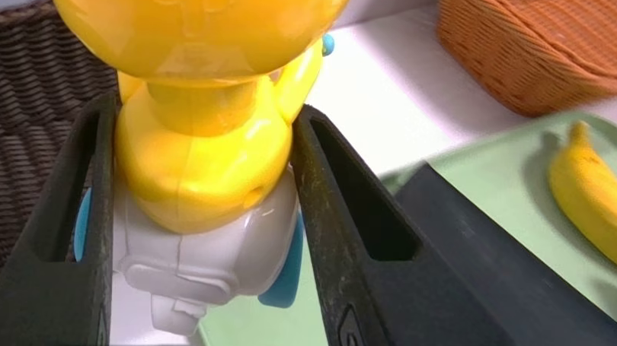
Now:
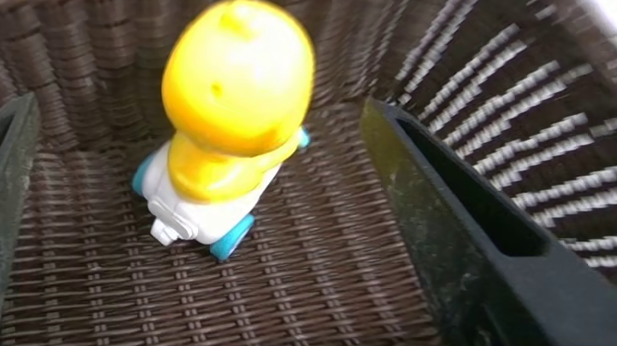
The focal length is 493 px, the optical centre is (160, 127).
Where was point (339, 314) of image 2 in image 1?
hidden
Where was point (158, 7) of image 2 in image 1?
out of view
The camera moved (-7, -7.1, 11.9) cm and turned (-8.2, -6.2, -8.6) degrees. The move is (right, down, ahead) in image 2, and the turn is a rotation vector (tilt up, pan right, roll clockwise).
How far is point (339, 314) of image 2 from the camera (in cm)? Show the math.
Match in image 1: hidden, so can't triangulate
Estimated depth ≈ 23.2 cm
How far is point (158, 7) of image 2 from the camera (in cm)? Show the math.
Match in image 1: out of view, so can't triangulate
Estimated depth ≈ 21.3 cm
